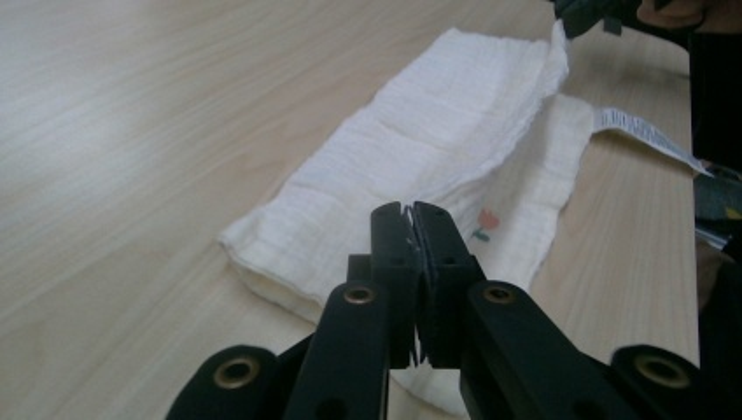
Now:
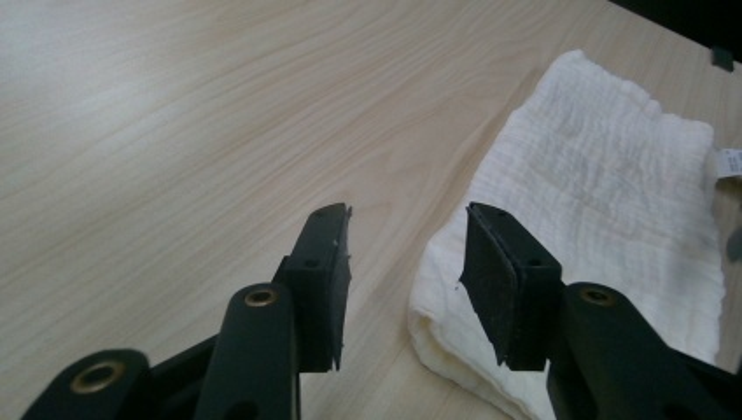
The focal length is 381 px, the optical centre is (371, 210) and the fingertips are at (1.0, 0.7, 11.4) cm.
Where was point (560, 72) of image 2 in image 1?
[436, 47]
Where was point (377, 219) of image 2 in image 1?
[270, 174]
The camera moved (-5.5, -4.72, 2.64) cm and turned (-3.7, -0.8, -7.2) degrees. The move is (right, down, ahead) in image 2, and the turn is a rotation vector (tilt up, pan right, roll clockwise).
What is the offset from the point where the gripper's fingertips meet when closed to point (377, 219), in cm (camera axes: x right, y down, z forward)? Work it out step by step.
Same point in image 1: (270, 174)
Lens distortion: small
With the camera's turn undone = (270, 174) rotated by (3.7, 0.8, 7.2) degrees = (282, 137)
Parallax in x = 282 - 377 = -95 px
Pixels from centre = 282 - 371 = -89 px
Depth = (focal length * move right - pixels from centre * move ahead) / parallax = (381 * (-5.5) - (-89) * 2.64) / (-95) = (-2095.5 - (-234.96)) / (-95) = -1860.54 / (-95) = 19.6 cm
Right of the camera = (x - centre x) * depth / focal length = (377 - 371) * 19.6 / 381 = 0.3 cm
Down from the camera = (y - centre y) * depth / focal length = (219 - 210) * 19.6 / 381 = 0.5 cm
From the fingertips = (right, down, depth) - fingertips = (0.3, 0.5, 19.6) - (1.0, 0.7, 11.4) = (-0.7, -0.2, 8.2) cm
Between the fingers? no
